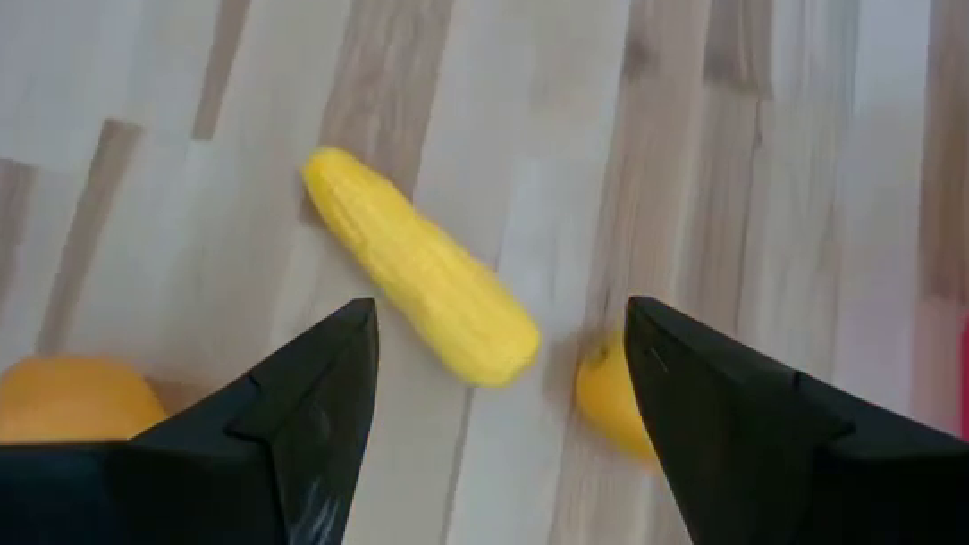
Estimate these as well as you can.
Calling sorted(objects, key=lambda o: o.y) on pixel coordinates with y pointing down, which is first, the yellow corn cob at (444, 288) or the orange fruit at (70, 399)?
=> the yellow corn cob
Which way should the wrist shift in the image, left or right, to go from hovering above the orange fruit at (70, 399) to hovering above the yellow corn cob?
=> right
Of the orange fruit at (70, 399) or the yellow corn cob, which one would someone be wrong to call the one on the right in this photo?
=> the orange fruit
